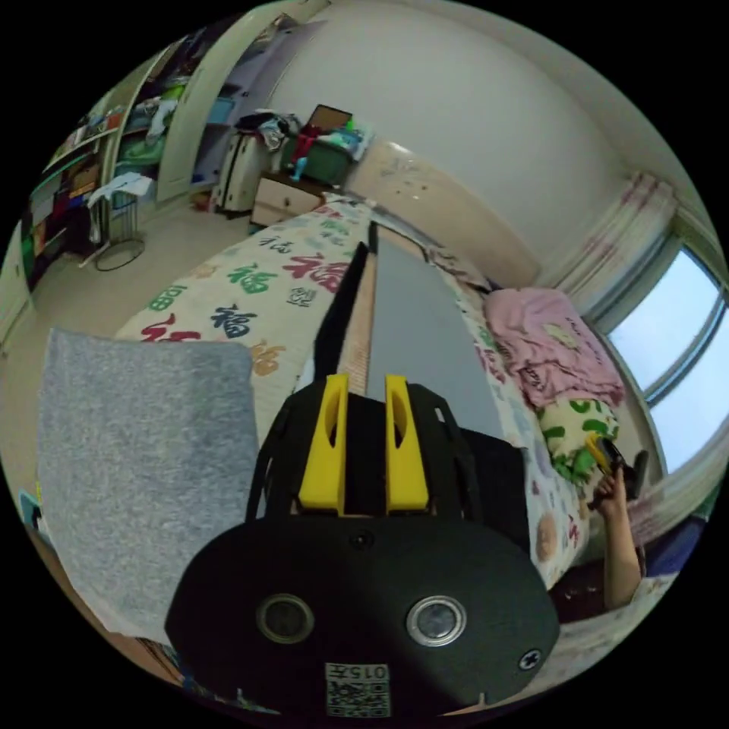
Can you see whether the point at (493, 232) or the point at (210, 408) is farther from the camera?
Answer:
The point at (493, 232).
Which lies at a shorter distance from the camera: the point at (445, 225) or the point at (533, 509)?
Answer:
The point at (533, 509).
Estimate the distance from the camera to the point at (519, 271). No need to be exact.
Answer:
1.9 meters.
For this image, is the camera closer to the point at (484, 301) or not, when compared with the point at (348, 361)? Reply YES or NO.
Answer:
NO.
Estimate how far the point at (519, 271) lies from the point at (445, 225) in the physical scene. No need to be exact.
Answer:
1.0 meters.
Find the real distance, not the image one, between the point at (484, 301) and the point at (533, 509). No need to be exact.
Answer:
1.4 meters.
Distance from the point at (493, 232) to the point at (348, 361)? No need to be exact.
Answer:
2.3 meters.
